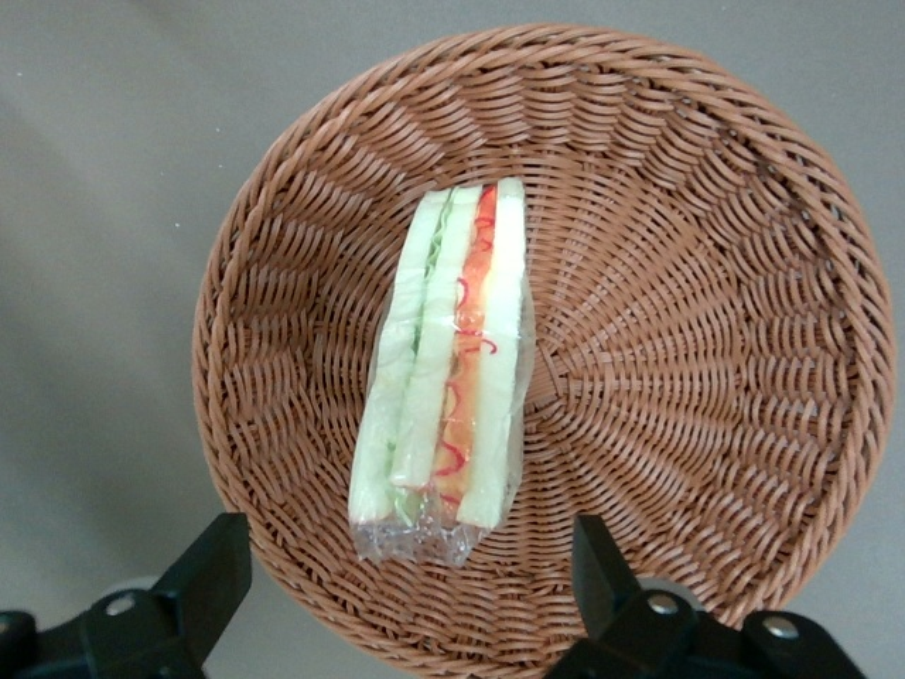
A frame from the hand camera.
Compared with the fingertips, the basket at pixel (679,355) sits off to the side by five inches right.
From the wrist cam's viewpoint, getting the tool on the basket means going up.
The axial distance from the jaws to the basket is four inches.
